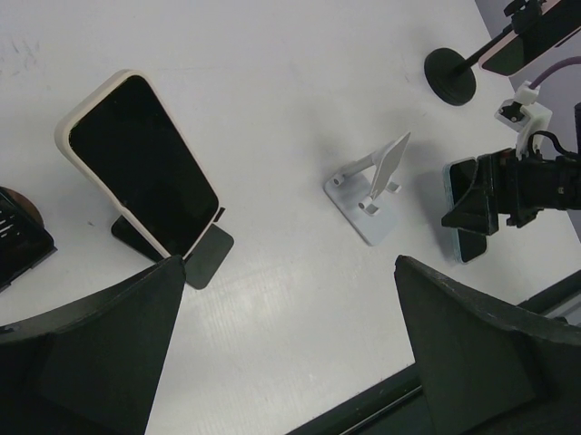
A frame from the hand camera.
Q: Nearer to the end effector: the phone at <122, 138> or the black folding stand at <211, 251>?
A: It's the phone that's closer.
